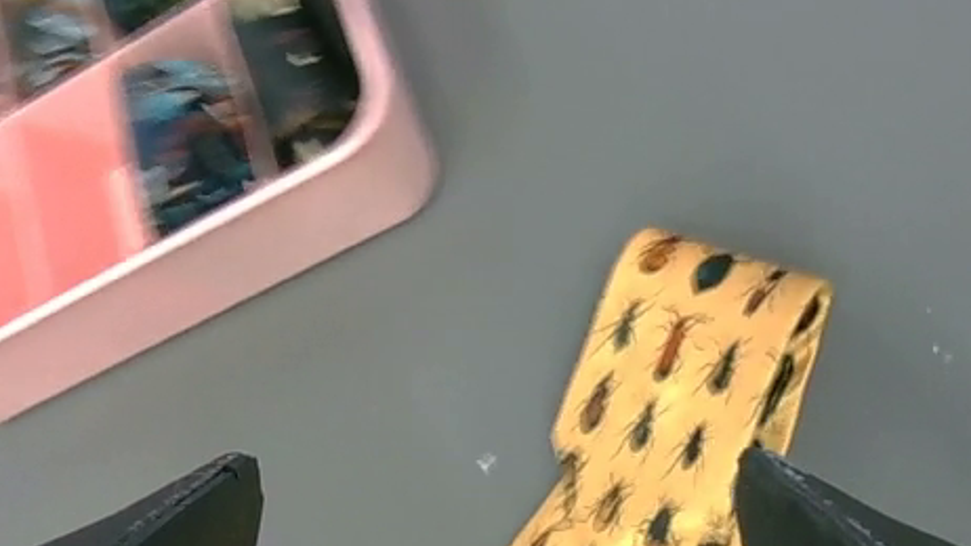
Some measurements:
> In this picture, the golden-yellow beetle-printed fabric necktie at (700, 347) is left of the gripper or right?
right
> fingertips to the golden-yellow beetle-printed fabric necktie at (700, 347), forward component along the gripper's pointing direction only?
112 millimeters
